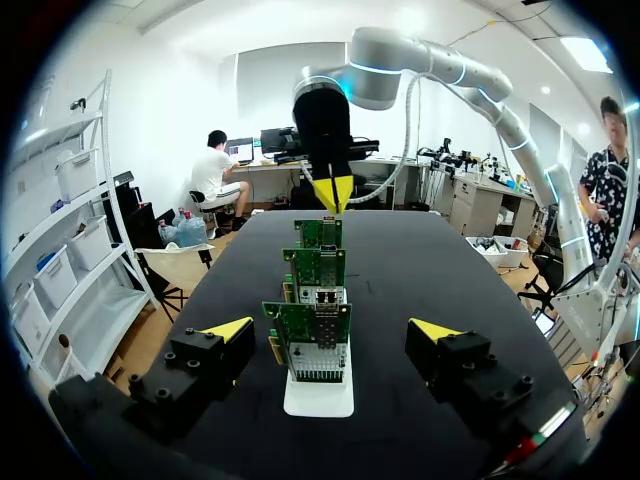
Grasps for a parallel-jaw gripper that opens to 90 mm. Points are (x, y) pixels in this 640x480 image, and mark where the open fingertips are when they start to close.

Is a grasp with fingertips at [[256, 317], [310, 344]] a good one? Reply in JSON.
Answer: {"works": false, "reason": "slips"}

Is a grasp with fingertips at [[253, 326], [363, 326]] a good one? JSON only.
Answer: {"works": true}

